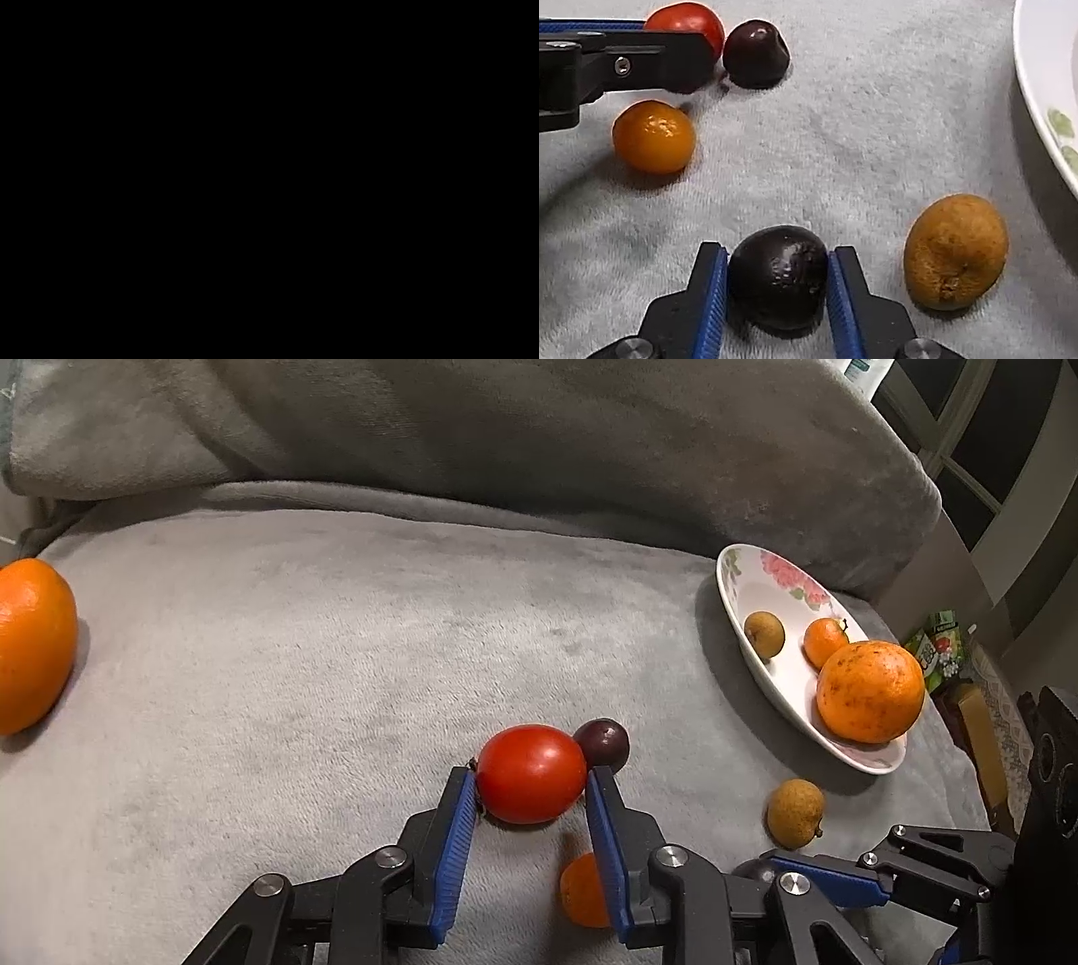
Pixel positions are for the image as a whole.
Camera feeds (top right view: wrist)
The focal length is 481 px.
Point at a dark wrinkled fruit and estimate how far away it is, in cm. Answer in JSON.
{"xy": [779, 285], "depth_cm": 11.1}
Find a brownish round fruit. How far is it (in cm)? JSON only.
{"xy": [954, 249], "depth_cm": 10.5}
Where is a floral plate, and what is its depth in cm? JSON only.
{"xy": [1063, 81], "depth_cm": 13.2}
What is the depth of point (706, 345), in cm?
8.6
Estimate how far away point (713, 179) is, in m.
0.153
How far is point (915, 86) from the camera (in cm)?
16.4
